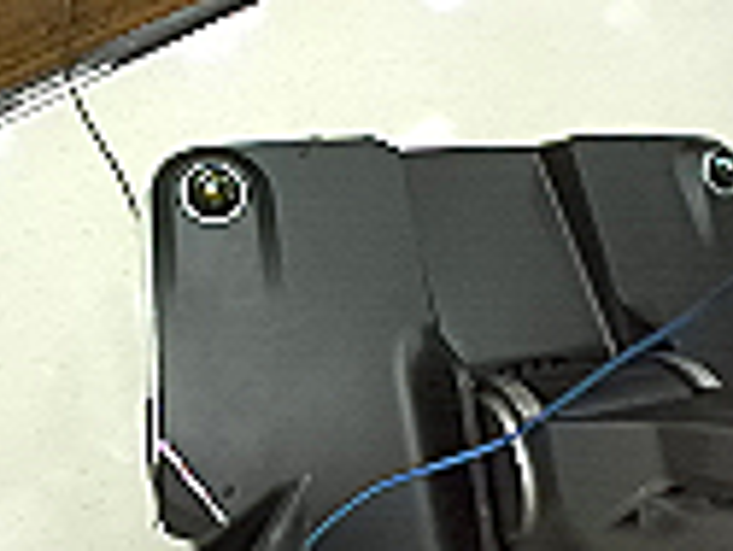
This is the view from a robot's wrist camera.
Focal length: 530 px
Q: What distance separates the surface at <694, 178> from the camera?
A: 56.7 centimeters
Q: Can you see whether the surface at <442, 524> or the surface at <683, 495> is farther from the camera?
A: The surface at <442, 524>
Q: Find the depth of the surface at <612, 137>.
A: 55.7 centimeters
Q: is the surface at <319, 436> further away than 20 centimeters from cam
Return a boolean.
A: True
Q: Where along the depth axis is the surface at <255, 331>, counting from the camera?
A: 42.2 centimeters
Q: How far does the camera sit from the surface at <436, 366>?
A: 42.3 centimeters
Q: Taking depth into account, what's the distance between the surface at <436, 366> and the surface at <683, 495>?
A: 19.1 centimeters
